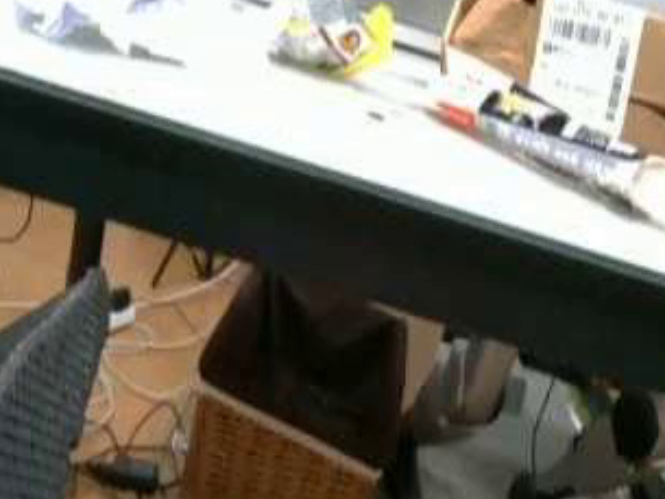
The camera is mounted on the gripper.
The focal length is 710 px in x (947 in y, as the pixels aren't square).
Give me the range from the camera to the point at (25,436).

0.09 metres

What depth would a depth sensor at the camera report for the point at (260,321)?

1.38 metres

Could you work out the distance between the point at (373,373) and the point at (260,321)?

0.25 metres

